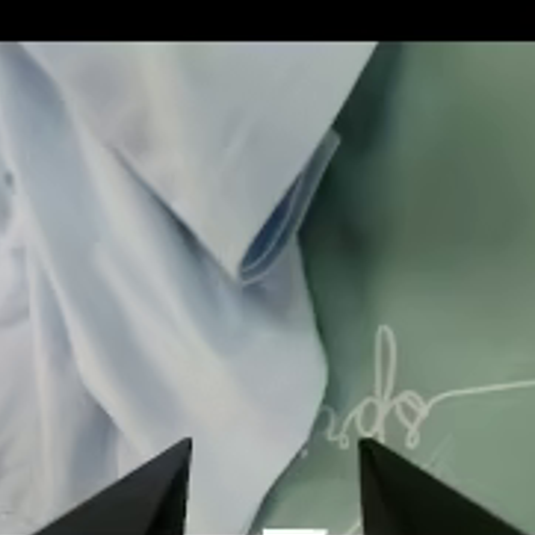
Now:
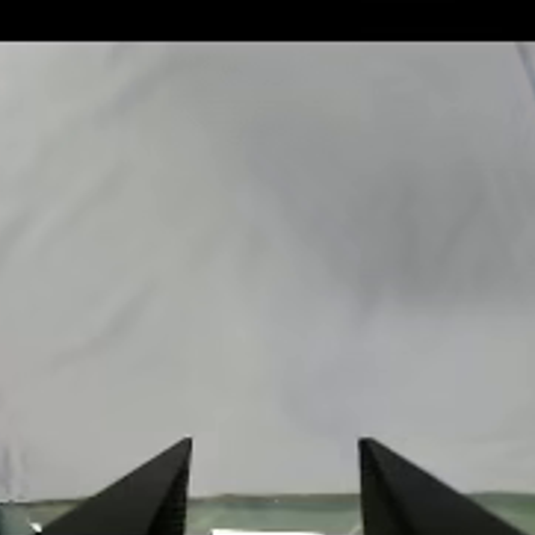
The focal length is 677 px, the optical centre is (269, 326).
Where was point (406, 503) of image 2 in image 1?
on the gripper
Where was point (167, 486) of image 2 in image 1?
on the gripper
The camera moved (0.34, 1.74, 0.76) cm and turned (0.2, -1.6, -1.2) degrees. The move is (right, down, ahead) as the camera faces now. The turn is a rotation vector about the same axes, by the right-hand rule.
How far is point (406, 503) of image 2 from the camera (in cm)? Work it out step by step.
Match in image 1: it moves with the camera, so can't triangulate
Depth ≈ 15.3 cm
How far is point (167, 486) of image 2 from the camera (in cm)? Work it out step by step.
Match in image 1: it moves with the camera, so can't triangulate
Depth ≈ 16.1 cm
